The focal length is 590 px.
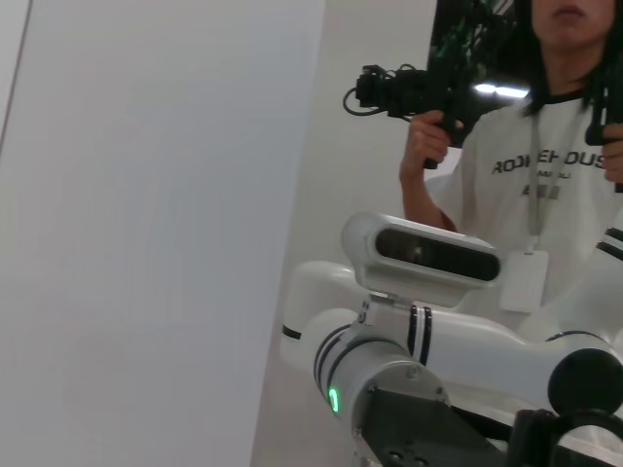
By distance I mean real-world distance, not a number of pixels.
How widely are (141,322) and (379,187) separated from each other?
31.71 inches

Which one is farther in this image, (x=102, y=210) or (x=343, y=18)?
(x=343, y=18)

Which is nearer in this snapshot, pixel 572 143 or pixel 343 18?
pixel 572 143

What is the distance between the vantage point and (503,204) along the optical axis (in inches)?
43.76

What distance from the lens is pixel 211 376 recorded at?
2.557ft

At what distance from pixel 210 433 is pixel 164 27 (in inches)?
21.24

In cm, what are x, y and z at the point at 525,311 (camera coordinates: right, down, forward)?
(37.5, 13.0, 101.9)

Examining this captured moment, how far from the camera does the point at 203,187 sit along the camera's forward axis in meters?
0.790

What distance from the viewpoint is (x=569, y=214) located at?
3.327 feet

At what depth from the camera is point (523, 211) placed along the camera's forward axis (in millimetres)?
1080

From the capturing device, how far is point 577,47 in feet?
3.337

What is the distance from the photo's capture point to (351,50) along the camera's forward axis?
1.496 m

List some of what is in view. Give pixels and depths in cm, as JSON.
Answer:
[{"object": "person", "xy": [531, 146], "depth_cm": 108.3}]

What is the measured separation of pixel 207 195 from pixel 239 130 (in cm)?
9.8

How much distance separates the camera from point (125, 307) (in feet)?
2.507

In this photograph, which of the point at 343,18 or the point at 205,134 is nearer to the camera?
the point at 205,134

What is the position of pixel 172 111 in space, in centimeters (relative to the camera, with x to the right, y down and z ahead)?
(-17.5, -16.6, 79.0)

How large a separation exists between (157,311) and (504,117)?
2.466 feet
